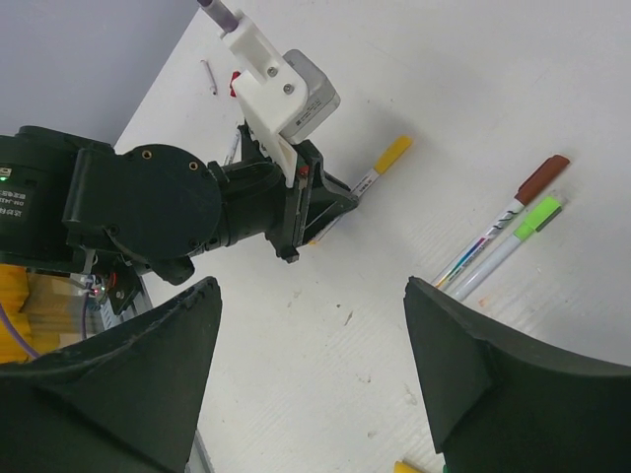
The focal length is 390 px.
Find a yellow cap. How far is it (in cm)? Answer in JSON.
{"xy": [404, 142], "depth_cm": 35.9}
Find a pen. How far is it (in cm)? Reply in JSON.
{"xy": [553, 165], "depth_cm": 27.2}
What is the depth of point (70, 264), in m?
0.222
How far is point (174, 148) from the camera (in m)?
0.189
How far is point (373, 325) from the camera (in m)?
0.339
